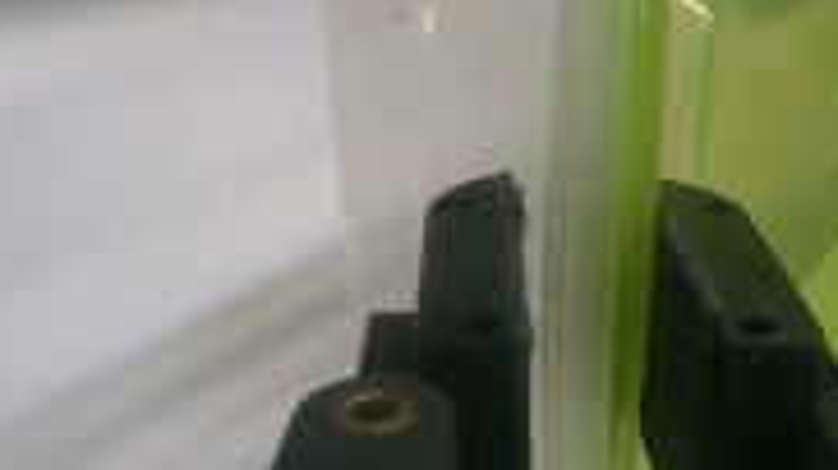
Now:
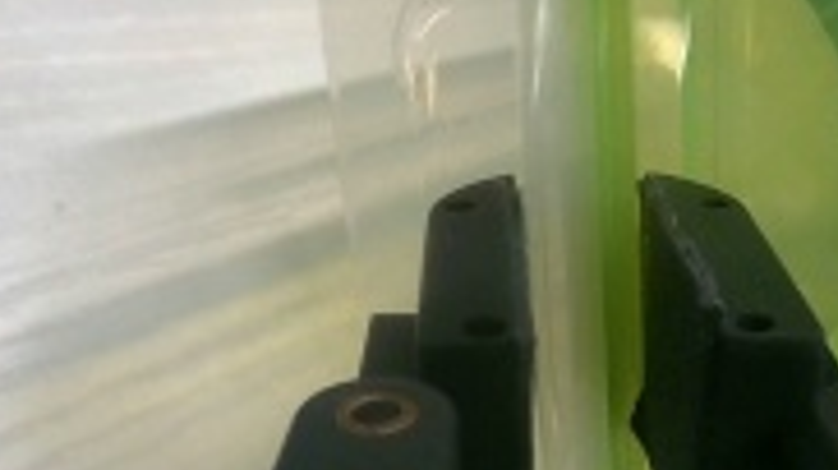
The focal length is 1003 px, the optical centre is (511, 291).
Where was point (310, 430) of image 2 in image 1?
on the gripper
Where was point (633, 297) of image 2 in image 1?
moved
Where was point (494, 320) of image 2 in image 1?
on the gripper
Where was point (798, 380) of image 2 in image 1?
on the gripper
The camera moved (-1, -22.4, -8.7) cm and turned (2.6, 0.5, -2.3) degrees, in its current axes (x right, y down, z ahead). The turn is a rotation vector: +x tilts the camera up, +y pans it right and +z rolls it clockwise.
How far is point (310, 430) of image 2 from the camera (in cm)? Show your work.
Same point in image 1: it moves with the camera, so can't triangulate
Estimated depth ≈ 7.4 cm
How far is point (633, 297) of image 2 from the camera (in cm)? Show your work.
Same point in image 1: it moved, so can't triangulate
Estimated depth ≈ 10.6 cm
